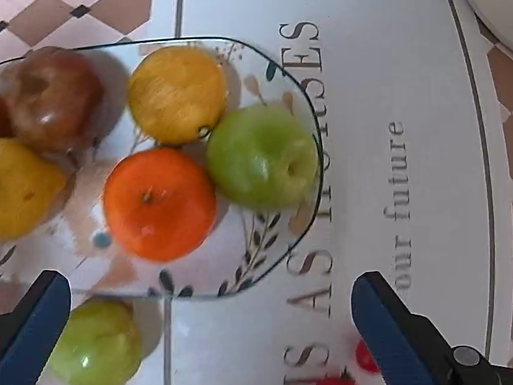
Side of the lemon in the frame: left.
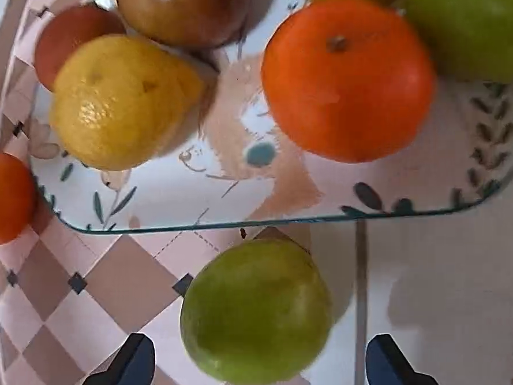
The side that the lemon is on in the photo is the left.
